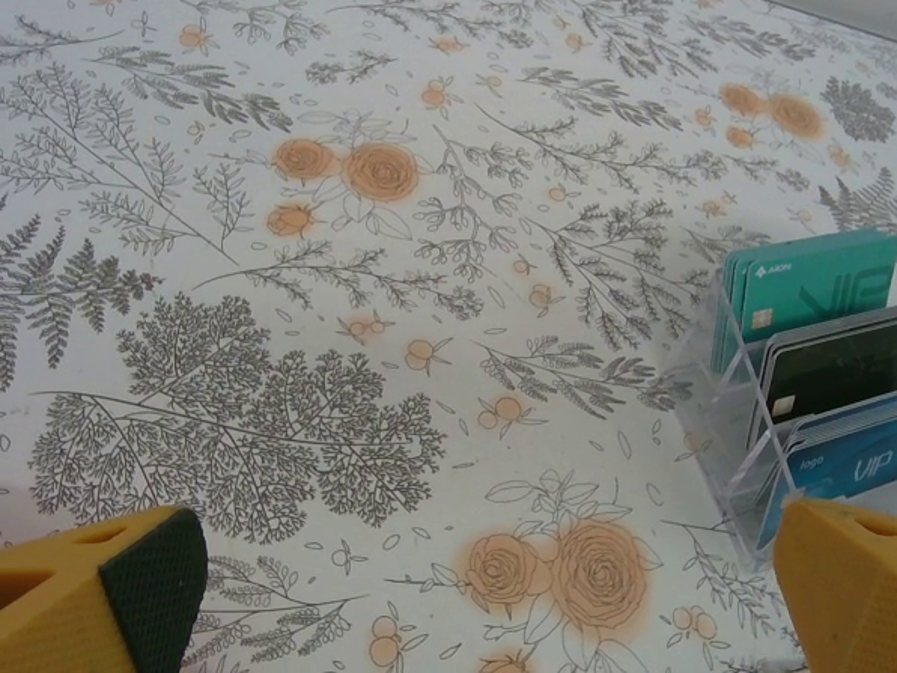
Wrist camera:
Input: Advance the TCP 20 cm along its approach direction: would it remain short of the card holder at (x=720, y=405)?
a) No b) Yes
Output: a) No
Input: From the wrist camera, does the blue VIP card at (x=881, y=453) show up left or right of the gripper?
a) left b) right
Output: b) right
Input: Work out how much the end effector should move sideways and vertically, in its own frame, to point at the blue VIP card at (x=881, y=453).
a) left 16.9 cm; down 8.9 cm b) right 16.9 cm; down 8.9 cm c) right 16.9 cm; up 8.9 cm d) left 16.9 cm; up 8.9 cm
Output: b) right 16.9 cm; down 8.9 cm
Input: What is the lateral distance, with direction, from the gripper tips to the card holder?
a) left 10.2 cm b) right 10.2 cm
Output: b) right 10.2 cm
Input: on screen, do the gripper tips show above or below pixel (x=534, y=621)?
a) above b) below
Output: a) above
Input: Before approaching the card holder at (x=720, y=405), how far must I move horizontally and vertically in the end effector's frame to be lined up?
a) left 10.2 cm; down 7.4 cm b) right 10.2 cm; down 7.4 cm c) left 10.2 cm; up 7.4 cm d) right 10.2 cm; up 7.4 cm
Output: b) right 10.2 cm; down 7.4 cm
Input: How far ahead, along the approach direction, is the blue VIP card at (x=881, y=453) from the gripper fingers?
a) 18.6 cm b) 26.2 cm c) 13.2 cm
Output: c) 13.2 cm
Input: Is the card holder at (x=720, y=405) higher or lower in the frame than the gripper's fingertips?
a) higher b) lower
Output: a) higher
